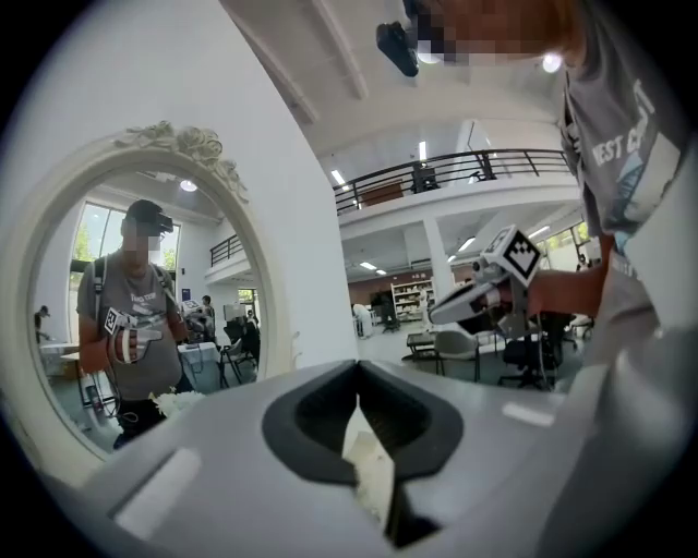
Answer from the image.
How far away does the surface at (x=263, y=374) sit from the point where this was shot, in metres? 0.341 m.
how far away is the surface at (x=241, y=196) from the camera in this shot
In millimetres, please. 312 mm.
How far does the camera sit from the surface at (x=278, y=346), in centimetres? 37.8 cm.
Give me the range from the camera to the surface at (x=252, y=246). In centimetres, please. 35.3 cm.
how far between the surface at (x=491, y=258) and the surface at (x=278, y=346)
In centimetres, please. 47.0 cm.
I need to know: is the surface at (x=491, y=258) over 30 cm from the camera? No.
